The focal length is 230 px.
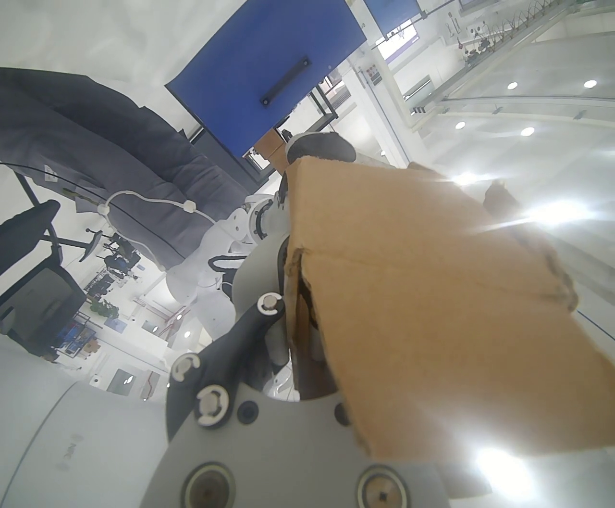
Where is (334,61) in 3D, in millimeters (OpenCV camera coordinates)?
(80, -428, 495)

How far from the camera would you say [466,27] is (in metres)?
4.06

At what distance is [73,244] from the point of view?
1196 mm

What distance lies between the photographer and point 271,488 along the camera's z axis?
0.05m

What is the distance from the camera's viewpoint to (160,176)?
741 mm

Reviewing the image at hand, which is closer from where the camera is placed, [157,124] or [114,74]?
[114,74]

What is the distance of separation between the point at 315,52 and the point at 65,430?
0.74 metres

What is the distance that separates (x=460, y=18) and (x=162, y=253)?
6.66 metres

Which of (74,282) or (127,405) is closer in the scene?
(127,405)

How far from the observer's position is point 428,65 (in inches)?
185.21

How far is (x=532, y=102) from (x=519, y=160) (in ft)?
3.13

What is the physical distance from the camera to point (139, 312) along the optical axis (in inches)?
210.92

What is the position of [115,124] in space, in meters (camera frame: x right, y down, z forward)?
(-0.552, -0.388, 0.658)

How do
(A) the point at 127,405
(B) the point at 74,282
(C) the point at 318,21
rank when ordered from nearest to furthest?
1. (A) the point at 127,405
2. (C) the point at 318,21
3. (B) the point at 74,282

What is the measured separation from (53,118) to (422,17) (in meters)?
4.61

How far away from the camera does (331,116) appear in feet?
5.45

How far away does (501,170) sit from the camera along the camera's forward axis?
3.98m

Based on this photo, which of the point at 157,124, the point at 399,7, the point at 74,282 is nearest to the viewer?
the point at 157,124

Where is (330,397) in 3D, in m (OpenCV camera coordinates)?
(0.009, 0.039, 0.062)

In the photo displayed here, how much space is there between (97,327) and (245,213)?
6210 mm

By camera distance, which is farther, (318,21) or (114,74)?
(318,21)

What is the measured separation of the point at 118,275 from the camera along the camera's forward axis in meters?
5.10

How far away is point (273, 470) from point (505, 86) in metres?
6.37
